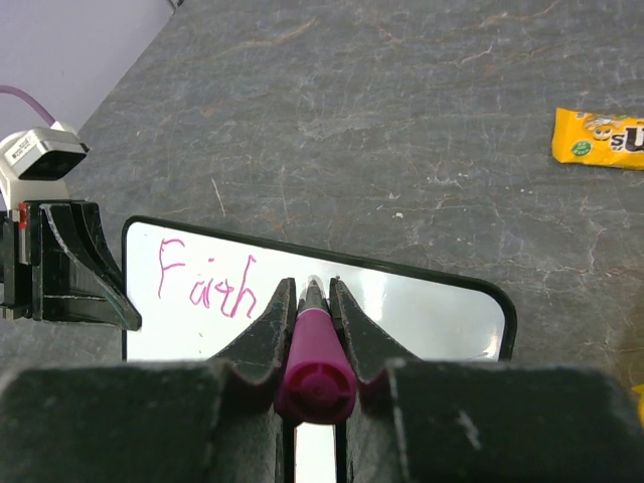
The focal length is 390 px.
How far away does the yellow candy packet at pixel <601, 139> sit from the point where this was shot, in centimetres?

around 35.0 cm

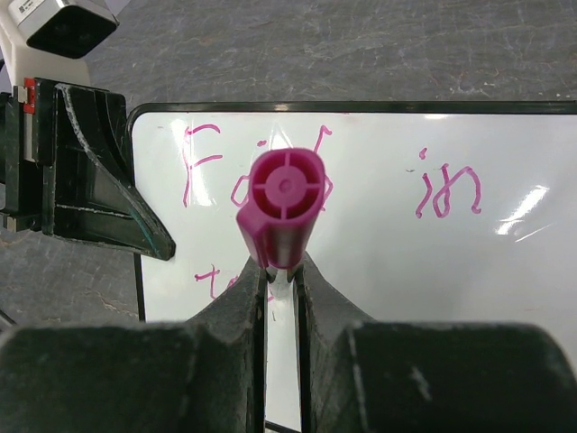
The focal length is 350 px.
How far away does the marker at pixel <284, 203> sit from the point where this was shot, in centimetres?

around 6.1 cm

